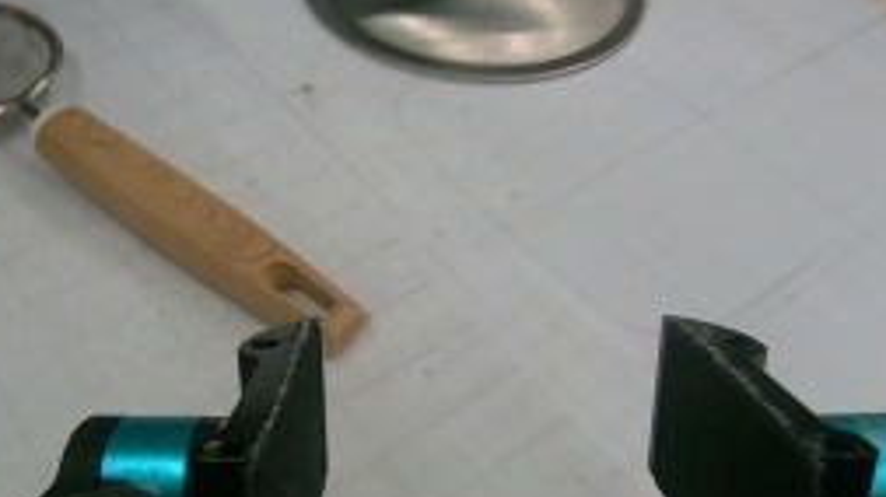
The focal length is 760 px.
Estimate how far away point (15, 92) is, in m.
0.268
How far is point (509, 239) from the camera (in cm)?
24.3
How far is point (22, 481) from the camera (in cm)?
18.9
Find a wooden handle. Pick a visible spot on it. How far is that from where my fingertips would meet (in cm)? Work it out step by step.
Where the fingertips would meet: pixel (472, 393), depth ≈ 11.2 cm
Wooden handle: pixel (183, 218), depth ≈ 21.9 cm
Forward = object depth - fingertip depth = 21.9 - 11.2 = 10.7 cm
Right of the fingertips ≈ -7.4 cm
Down from the fingertips ≈ -4.4 cm
Total distance = √(forward² + right² + down²) = √(10.7² + (-7.4)² + (-4.4)²) = 13.7 cm
